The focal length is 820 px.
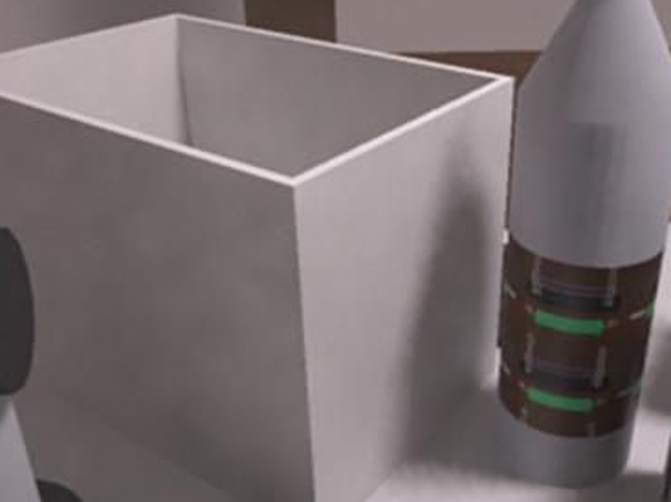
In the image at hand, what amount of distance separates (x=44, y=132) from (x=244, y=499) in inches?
9.31

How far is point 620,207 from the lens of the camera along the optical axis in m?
0.400

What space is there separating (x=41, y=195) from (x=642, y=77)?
1.119 ft

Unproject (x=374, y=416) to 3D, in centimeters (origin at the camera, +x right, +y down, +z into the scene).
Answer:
(2.3, 9.5, 47.3)

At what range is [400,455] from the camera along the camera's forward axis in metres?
0.512

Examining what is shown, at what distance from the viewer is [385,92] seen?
55.4 centimetres

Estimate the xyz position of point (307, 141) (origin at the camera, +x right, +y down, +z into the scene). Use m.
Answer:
(-0.020, -0.081, 0.620)

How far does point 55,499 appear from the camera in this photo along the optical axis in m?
0.461

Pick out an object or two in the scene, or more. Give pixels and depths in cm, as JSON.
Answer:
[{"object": "bottle", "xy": [587, 226], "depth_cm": 40.7}]

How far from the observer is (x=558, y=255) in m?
0.422

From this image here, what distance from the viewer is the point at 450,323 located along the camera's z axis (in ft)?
1.695

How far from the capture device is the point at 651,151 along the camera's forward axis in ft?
1.275

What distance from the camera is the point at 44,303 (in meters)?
0.553
